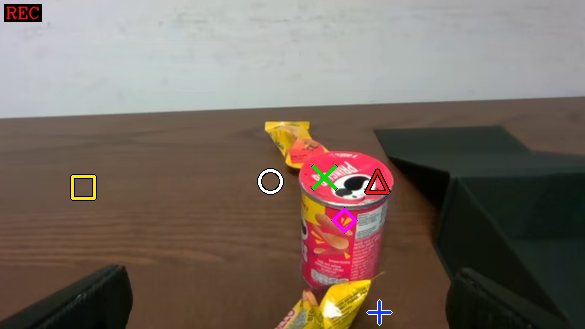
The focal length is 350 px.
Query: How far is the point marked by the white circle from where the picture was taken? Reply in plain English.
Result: It's roughly 16.9 inches from the lens.
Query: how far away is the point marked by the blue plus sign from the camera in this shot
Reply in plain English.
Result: Around 10.8 inches.
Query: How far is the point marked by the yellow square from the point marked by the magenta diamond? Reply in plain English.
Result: About 13.6 inches apart.
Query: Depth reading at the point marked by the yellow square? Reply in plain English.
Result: Looks like 16.5 inches.
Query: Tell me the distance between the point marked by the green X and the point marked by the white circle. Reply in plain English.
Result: approx 7.1 inches
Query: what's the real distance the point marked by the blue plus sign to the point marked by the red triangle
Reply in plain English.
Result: It's about 4.3 inches.
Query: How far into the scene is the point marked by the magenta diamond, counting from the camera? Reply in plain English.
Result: Roughly 9.2 inches from the viewpoint.
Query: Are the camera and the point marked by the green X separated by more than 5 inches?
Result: Yes.
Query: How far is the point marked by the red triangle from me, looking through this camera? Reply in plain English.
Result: About 9.8 inches.
